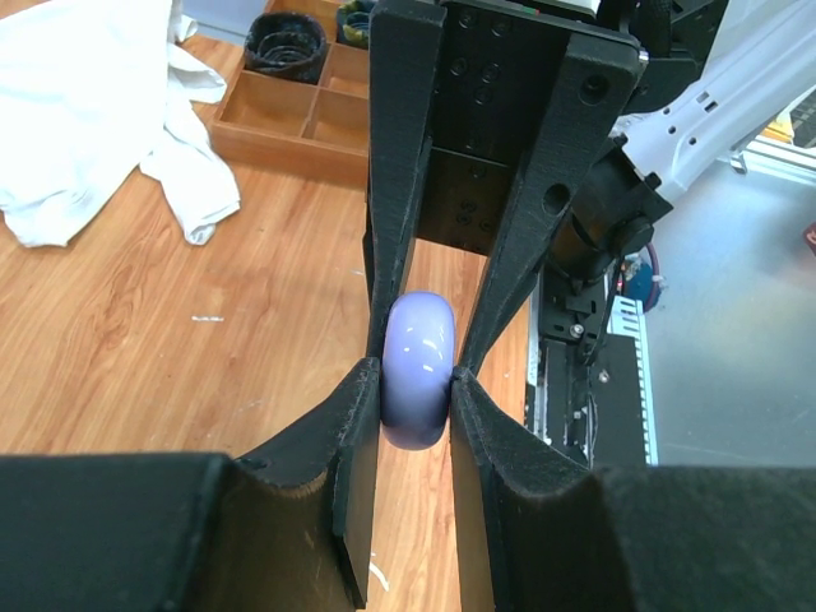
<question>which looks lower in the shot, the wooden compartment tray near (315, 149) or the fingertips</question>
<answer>the fingertips</answer>
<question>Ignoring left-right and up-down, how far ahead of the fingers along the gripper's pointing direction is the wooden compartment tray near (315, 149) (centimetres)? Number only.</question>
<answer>36.1</answer>
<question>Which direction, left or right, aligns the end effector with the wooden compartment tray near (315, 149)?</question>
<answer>left</answer>
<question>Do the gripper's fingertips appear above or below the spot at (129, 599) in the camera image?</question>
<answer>above</answer>
